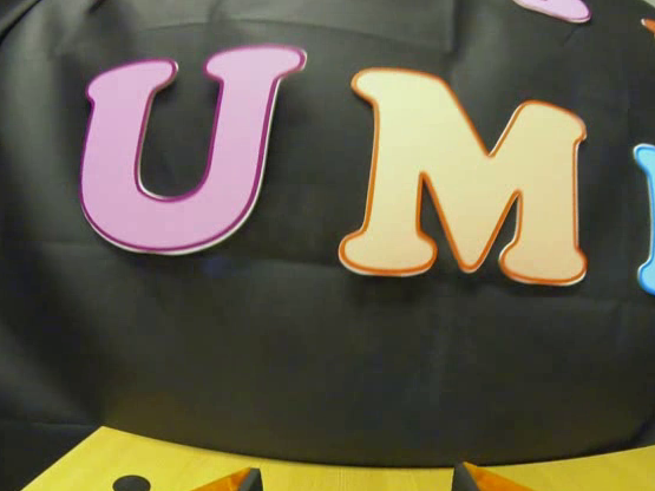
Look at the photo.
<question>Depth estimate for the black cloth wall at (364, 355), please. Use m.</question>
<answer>0.429 meters.</answer>
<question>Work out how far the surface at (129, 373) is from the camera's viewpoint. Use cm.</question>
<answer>44.2 centimeters.</answer>
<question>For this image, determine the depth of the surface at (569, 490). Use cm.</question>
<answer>34.1 centimeters.</answer>
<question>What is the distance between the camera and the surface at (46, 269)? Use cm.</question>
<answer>43.5 centimeters.</answer>
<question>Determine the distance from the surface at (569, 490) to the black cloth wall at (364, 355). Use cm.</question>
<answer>38.9 centimeters.</answer>
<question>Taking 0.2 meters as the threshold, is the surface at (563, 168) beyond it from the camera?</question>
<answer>Yes.</answer>
